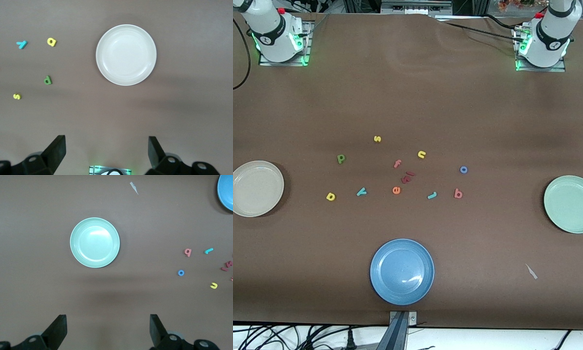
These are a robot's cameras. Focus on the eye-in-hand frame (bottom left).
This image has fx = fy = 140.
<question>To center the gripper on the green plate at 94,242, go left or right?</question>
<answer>left</answer>
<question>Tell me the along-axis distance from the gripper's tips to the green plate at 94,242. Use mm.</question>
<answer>424</answer>
